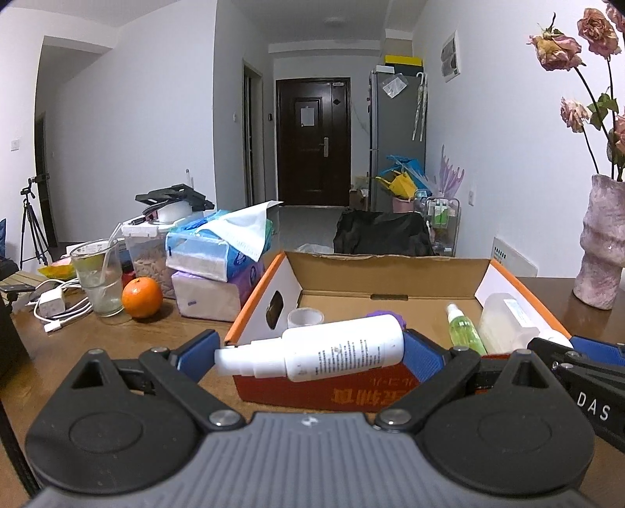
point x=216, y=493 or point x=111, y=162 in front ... point x=216, y=493
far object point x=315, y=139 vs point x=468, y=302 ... point x=315, y=139
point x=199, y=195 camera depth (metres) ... 0.42
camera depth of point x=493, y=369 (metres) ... 0.08
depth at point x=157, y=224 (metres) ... 0.42
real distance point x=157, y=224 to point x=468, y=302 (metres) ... 0.51
